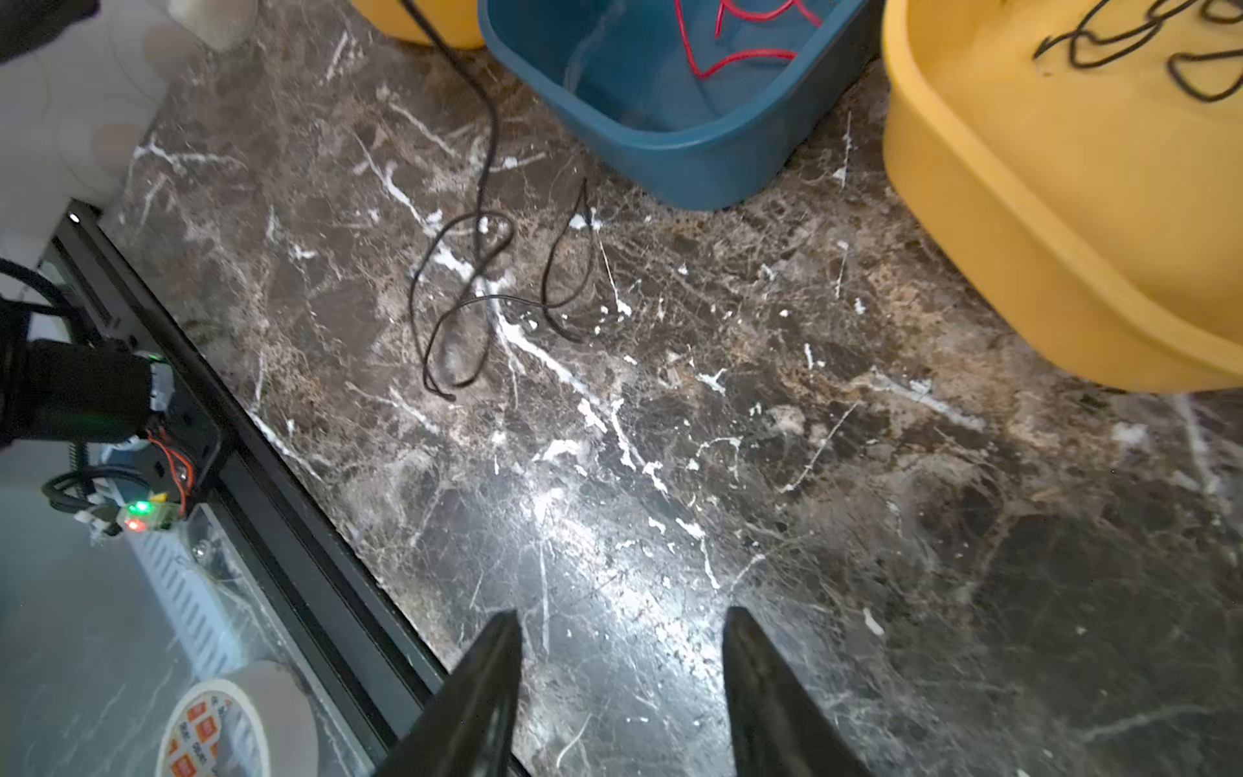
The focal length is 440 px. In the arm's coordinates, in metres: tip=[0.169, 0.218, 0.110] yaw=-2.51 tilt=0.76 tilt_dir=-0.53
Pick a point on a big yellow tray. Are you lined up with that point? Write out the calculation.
Big yellow tray: at (1068, 176)
Spot straight below the gripper: (700, 561)
Error right in the picture ≈ 0.144 m
Error up in the picture ≈ 0.133 m
Picture right, in the arm's axes = (cos(yaw), sin(yaw)) = (cos(-2.51), sin(-2.51)) = (-0.807, -0.590)
Picture up, in the arm's axes = (-sin(yaw), cos(yaw)) = (0.590, -0.807)
Move = error right × picture right + error up × picture up = 0.144 × (-0.807, -0.590) + 0.133 × (0.590, -0.807) = (-0.038, -0.192) m
New position = tip + move = (0.169, 0.218) + (-0.038, -0.192) = (0.131, 0.026) m
Distance to move = √((-0.038)² + (-0.192)²) = 0.196 m
Lined up (within 0.02 m)? 0.196 ≥ 0.02, so no
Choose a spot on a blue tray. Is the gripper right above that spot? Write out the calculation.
Blue tray: at (696, 138)
Spot straight below the gripper: (700, 561)
Error right in the picture ≈ 0.018 m
Error up in the picture ≈ 0.134 m
Picture right, in the arm's axes = (cos(yaw), sin(yaw)) = (cos(-2.51), sin(-2.51)) = (-0.807, -0.590)
Picture up, in the arm's axes = (-sin(yaw), cos(yaw)) = (0.590, -0.807)
Move = error right × picture right + error up × picture up = 0.018 × (-0.807, -0.590) + 0.134 × (0.590, -0.807) = (0.065, -0.119) m
New position = tip + move = (0.169, 0.218) + (0.065, -0.119) = (0.234, 0.099) m
Distance to move = √(0.065² + (-0.119)²) = 0.136 m
Lined up (within 0.02 m)? 0.136 ≥ 0.02, so no
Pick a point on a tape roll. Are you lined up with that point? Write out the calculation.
Tape roll: at (243, 713)
Spot straight below the gripper: (700, 561)
Error right in the picture ≈ -0.230 m
Error up in the picture ≈ -0.075 m
Picture right, in the arm's axes = (cos(yaw), sin(yaw)) = (cos(-2.51), sin(-2.51)) = (-0.807, -0.590)
Picture up, in the arm's axes = (-sin(yaw), cos(yaw)) = (0.590, -0.807)
Move = error right × picture right + error up × picture up = -0.230 × (-0.807, -0.590) + (-0.075) × (0.590, -0.807) = (0.141, 0.196) m
New position = tip + move = (0.169, 0.218) + (0.141, 0.196) = (0.310, 0.414) m
Distance to move = √(0.141² + 0.196²) = 0.241 m
Lined up (within 0.02 m)? 0.241 ≥ 0.02, so no
